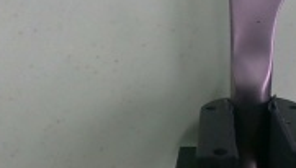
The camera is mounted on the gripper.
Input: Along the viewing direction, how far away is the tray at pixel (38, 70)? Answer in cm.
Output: 11.3 centimetres
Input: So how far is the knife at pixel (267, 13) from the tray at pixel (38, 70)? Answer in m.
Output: 0.068 metres
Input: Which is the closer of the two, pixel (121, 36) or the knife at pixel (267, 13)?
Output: The knife at pixel (267, 13)
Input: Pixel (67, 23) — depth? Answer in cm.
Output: 11.3 centimetres
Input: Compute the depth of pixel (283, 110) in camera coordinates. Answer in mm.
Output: 86 millimetres
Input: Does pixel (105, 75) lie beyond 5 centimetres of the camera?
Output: Yes
